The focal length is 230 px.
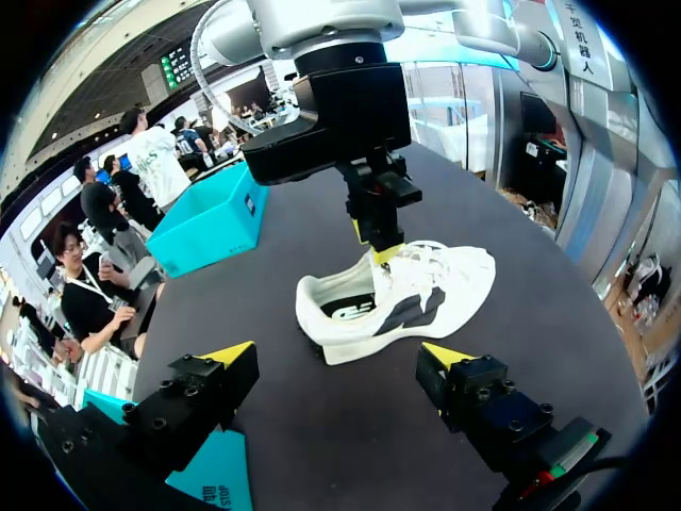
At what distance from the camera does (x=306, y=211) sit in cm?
59.0

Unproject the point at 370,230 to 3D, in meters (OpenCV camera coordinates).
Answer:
(0.029, -0.027, 0.197)

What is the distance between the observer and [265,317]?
36.6cm

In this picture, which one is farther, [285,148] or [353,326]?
[353,326]

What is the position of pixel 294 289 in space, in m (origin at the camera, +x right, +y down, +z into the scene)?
(-0.080, 0.051, 0.400)

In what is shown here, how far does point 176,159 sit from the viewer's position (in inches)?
53.07

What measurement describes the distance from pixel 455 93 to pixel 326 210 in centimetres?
380.7

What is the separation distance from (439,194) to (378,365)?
0.442 m

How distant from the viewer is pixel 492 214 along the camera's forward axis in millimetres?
418

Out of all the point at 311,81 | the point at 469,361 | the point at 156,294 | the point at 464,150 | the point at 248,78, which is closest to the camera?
the point at 469,361

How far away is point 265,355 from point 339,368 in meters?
0.120

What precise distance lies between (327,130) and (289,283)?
13.05 inches

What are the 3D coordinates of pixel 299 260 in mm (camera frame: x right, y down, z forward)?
(-79, -1, 454)

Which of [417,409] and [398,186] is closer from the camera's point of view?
[398,186]

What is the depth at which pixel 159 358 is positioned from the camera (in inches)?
13.22

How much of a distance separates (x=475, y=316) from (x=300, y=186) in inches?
25.34

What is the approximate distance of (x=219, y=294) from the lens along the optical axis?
43.5cm

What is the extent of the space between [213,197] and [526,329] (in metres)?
0.985

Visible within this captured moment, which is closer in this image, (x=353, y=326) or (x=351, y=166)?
(x=351, y=166)

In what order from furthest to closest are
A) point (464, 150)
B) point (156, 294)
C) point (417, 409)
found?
point (464, 150), point (156, 294), point (417, 409)

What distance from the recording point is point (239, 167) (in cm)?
70.8

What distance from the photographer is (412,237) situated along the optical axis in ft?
1.390

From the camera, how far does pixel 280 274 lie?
0.437m
